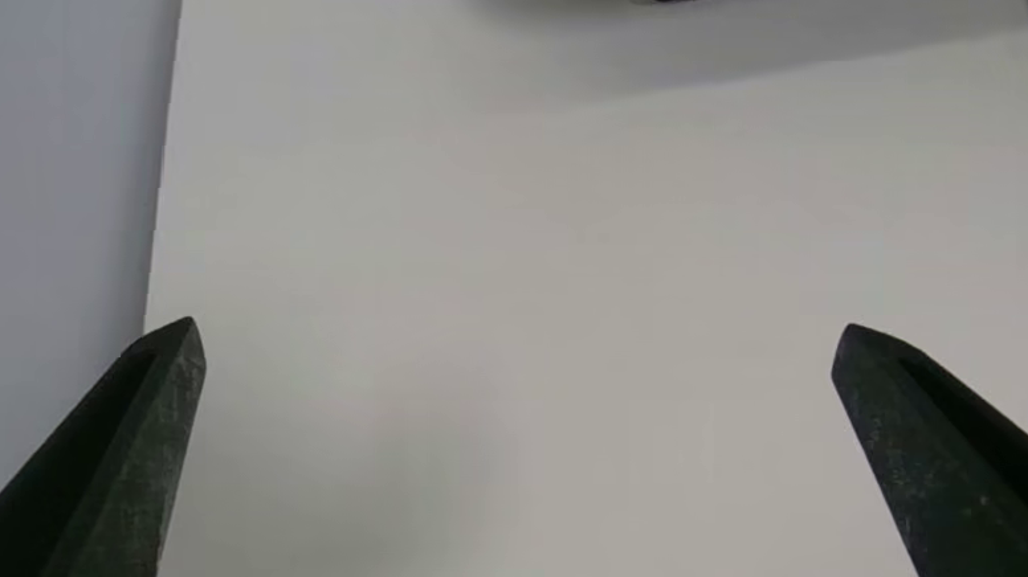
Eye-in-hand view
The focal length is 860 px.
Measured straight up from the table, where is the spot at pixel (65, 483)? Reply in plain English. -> Its height is 10.5in.
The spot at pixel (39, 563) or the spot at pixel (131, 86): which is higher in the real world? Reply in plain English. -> The spot at pixel (39, 563) is higher.
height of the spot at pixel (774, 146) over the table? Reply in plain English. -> Its height is 0.0in.
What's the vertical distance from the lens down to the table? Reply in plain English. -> It's 13.3in up.
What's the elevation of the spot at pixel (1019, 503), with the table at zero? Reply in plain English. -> It's 9.5in up.
